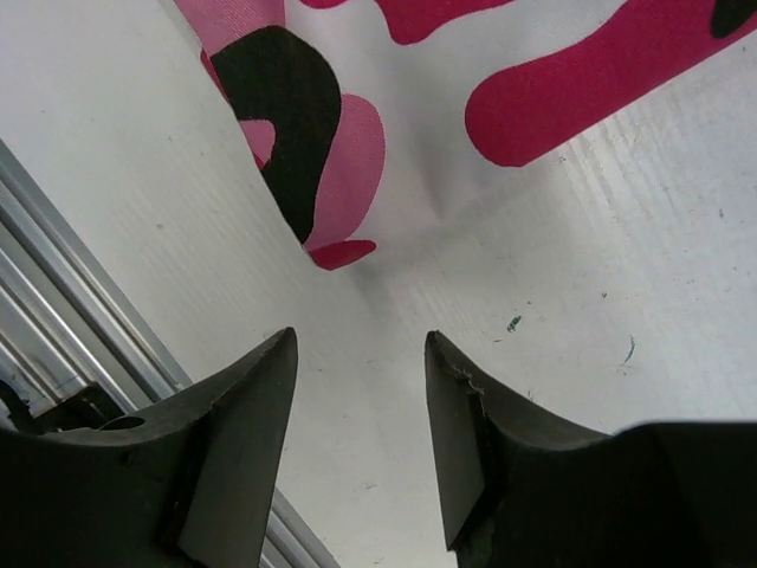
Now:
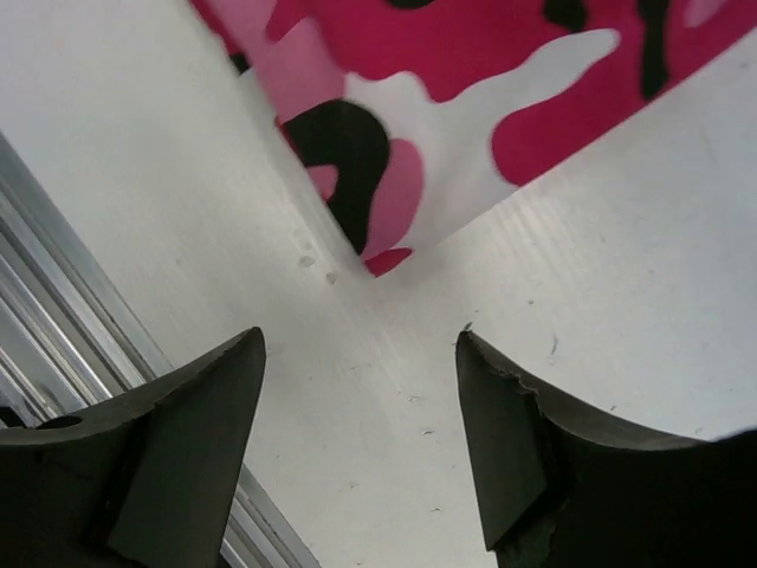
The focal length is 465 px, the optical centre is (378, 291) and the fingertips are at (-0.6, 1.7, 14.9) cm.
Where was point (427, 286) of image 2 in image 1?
[463, 268]
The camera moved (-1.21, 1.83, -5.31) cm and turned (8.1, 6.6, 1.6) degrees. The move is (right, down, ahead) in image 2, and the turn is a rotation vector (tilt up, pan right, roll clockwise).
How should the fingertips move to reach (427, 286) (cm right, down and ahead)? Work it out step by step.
In image 1: (463, 268)
Lens distortion: small
Without the rotation = (463, 268) rotated by (-8.1, -6.6, -1.6) degrees = (409, 332)
Parallax in y = 332 - 286 = 46 px
Pixels from centre = 332 - 291 = 41 px
Depth = (focal length × move down - pixels from centre × move ahead) / parallax = (465 × 1.83 - 41 × (-5.31)) / 46 = (850.95 - (-217.71)) / 46 = 1068.66 / 46 = 23.2 cm
Right of the camera = (x - centre x) × depth / focal length = (427 - 378) × 23.2 / 465 = 2.4 cm
Down from the camera = (y - centre y) × depth / focal length = (286 - 291) × 23.2 / 465 = -0.2 cm
From the fingertips = (right, down, depth) - fingertips = (2.4, -0.2, 23.2) - (-0.6, 1.7, 14.9) = (3.0, -1.9, 8.3) cm
Between the fingers? no
